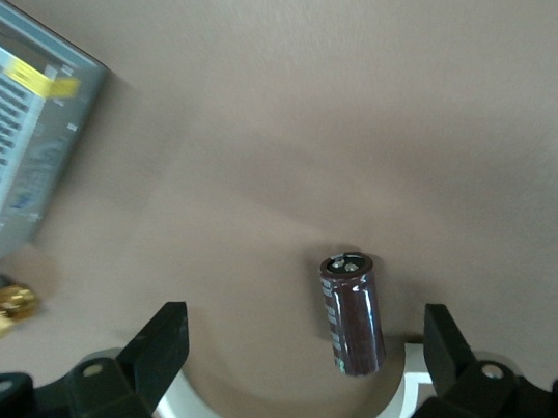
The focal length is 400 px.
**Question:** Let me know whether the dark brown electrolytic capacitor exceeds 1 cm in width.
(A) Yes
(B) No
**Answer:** (A)

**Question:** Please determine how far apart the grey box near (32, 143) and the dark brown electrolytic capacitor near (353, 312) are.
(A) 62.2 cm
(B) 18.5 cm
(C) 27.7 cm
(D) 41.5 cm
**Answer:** (B)

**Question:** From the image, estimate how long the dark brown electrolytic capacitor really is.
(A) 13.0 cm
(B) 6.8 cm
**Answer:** (B)

